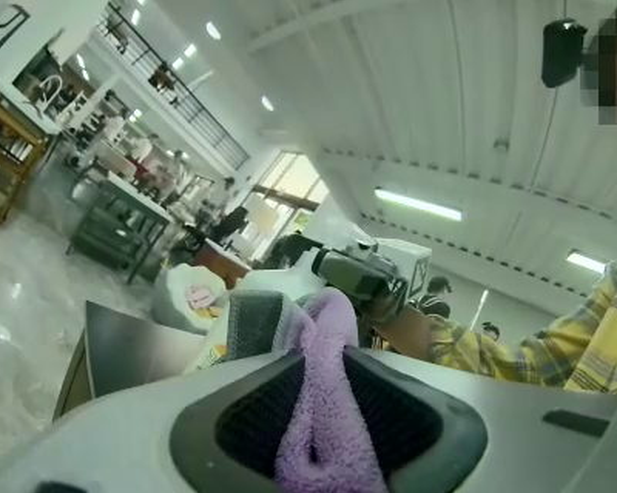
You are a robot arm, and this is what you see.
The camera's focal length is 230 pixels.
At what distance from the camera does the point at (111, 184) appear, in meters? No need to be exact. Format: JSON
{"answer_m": 1.7}
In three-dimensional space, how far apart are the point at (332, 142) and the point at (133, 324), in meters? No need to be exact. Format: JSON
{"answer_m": 3.5}
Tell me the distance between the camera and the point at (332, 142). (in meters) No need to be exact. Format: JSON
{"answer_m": 3.4}
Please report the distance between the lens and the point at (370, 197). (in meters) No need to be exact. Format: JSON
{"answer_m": 4.3}
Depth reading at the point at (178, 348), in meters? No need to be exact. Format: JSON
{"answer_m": 0.4}
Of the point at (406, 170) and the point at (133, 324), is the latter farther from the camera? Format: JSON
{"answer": false}
